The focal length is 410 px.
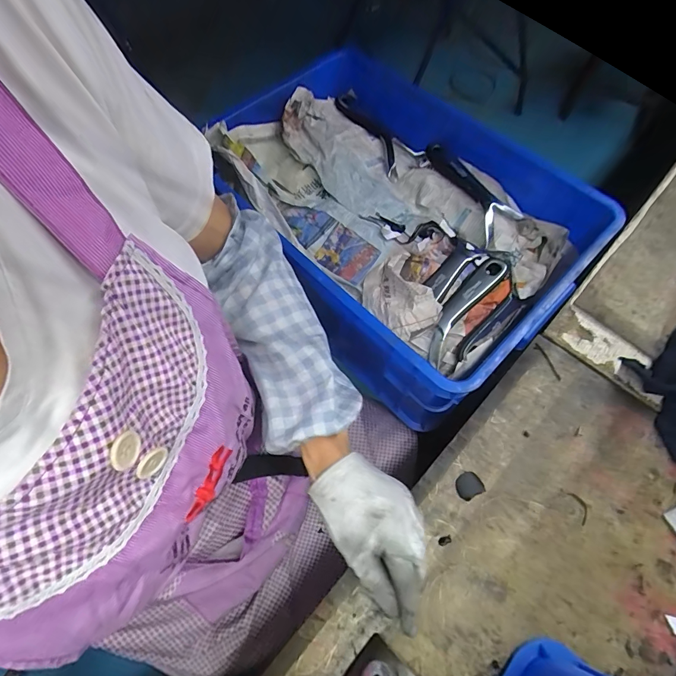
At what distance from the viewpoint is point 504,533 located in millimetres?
376

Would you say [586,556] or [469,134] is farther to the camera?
[469,134]

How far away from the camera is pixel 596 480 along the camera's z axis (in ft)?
1.305

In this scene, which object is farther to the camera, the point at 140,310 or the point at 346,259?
the point at 346,259

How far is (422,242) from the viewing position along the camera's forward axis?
0.566 meters

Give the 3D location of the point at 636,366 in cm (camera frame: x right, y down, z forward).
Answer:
(33.1, 3.2, 45.0)

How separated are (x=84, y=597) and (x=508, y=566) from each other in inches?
13.05

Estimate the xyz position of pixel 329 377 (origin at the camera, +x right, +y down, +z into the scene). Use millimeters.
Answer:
(-7, 35, 358)

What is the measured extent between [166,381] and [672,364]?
0.482 m

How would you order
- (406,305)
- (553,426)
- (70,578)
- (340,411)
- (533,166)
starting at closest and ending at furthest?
(70,578) → (340,411) → (553,426) → (406,305) → (533,166)

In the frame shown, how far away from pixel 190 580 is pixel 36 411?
30.0cm

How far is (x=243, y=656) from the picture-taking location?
0.466 meters

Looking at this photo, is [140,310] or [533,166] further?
[533,166]

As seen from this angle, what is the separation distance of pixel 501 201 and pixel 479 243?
0.235 ft

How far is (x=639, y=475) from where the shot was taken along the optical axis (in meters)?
0.400

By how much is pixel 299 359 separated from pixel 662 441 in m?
0.377

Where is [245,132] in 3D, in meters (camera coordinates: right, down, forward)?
(-0.137, -0.302, 0.596)

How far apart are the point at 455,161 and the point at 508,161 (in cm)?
7.3

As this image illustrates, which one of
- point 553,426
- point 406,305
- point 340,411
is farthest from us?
point 406,305

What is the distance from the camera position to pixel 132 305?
225mm

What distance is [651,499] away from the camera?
39.1 cm

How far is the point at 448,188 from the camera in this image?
61.4 cm

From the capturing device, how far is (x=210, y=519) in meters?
0.401
